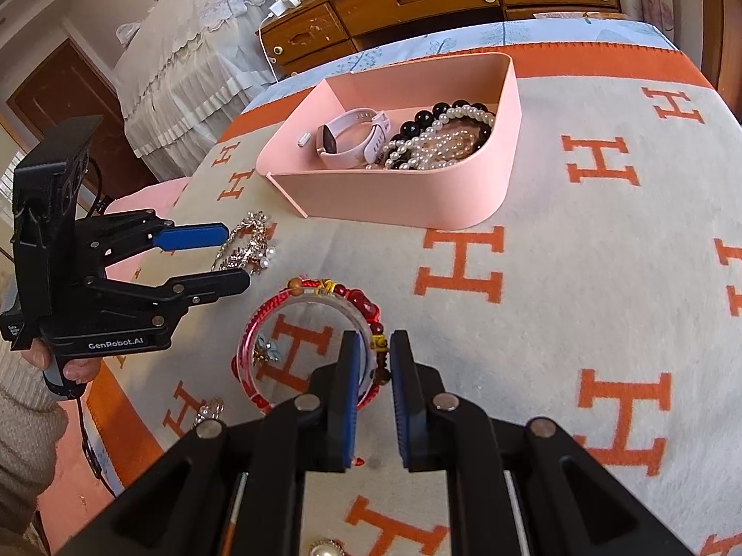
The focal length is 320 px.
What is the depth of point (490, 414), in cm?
11.6
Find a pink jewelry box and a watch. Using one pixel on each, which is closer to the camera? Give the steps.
Pink jewelry box: pixel (464, 194), depth ≈ 15.1 cm
Watch: pixel (362, 154), depth ≈ 22.9 cm
Comparison: 15.1 < 22.9
Answer: pink jewelry box
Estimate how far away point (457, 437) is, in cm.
6.4
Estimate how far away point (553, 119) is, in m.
0.186
